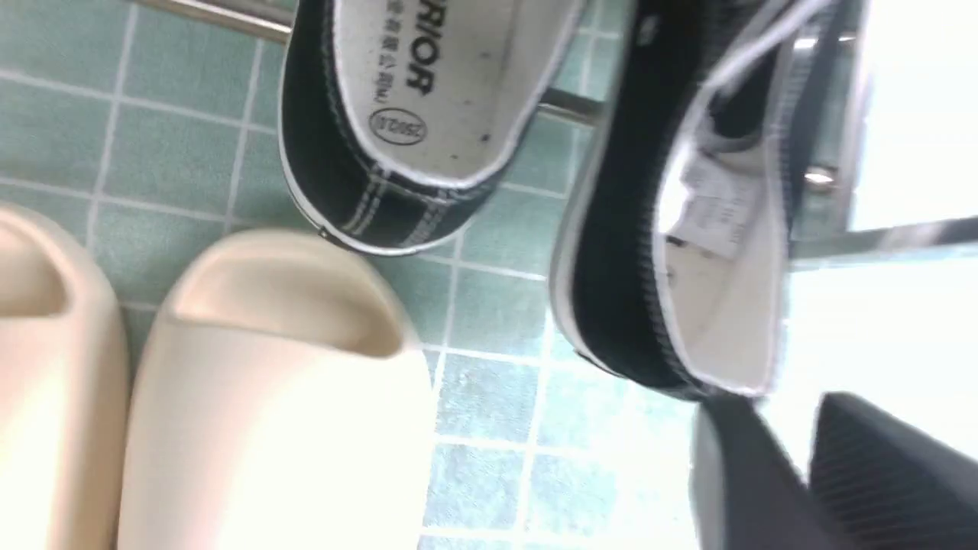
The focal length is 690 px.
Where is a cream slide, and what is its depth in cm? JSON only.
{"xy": [283, 415], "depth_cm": 23.5}
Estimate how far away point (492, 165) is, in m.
0.16
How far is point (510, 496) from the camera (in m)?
0.32
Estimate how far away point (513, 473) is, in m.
0.32
